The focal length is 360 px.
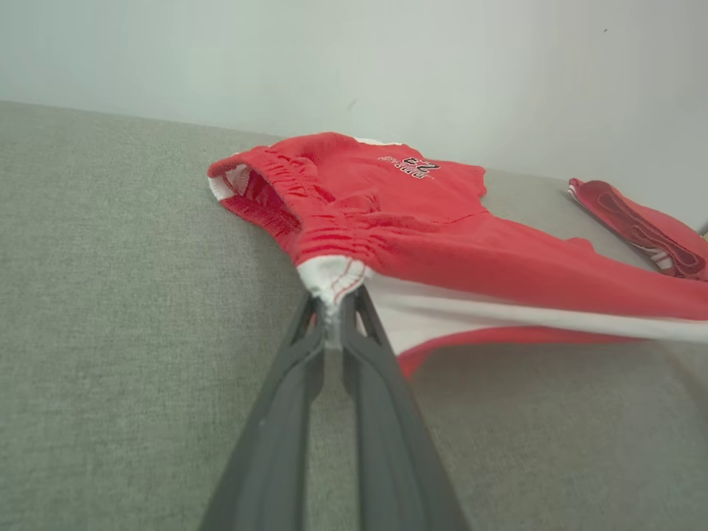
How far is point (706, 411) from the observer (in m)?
0.268

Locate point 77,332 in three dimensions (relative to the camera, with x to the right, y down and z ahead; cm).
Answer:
(-12.4, 3.0, 14.9)

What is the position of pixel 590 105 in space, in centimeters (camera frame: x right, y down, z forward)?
(43.4, -29.5, 68.4)

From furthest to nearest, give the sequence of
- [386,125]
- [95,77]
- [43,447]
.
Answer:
1. [386,125]
2. [95,77]
3. [43,447]

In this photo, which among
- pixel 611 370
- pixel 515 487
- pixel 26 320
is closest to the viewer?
pixel 26 320

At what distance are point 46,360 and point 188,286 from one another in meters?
0.069

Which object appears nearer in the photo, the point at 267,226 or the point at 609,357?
the point at 267,226

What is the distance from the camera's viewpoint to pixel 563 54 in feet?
1.966

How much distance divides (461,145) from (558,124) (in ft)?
0.660

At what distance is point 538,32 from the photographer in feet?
1.834

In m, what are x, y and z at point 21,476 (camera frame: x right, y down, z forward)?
(-0.118, 0.075, 0.111)

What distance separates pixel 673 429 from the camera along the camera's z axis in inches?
9.48

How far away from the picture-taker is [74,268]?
17.1 cm

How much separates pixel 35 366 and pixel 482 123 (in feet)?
2.222

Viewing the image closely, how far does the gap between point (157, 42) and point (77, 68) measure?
9.9 centimetres

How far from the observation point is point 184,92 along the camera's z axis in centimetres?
45.7

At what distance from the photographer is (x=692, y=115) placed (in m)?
0.785

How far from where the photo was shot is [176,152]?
0.281 meters

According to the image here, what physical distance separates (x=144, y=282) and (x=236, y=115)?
391mm

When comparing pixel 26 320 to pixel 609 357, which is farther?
pixel 609 357

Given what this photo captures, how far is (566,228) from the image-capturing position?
0.415m

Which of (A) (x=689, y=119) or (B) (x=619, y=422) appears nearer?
(B) (x=619, y=422)

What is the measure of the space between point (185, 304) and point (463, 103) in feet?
1.879
